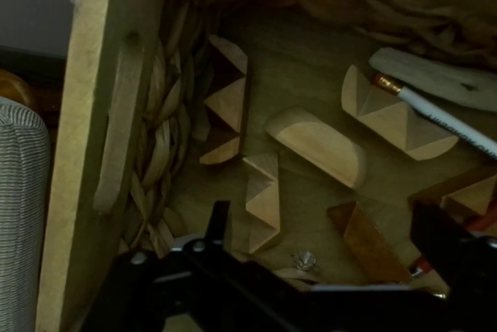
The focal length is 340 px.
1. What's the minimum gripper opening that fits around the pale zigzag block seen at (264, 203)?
2.1 centimetres.
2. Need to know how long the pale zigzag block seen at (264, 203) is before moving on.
5.9 centimetres.
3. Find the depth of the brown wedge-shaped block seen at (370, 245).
20.9 centimetres.
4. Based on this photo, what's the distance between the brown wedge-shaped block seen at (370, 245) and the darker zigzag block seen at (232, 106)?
11.9 centimetres.
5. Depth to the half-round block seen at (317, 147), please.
19.8 centimetres.
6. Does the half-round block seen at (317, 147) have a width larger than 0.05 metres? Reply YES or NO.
NO.
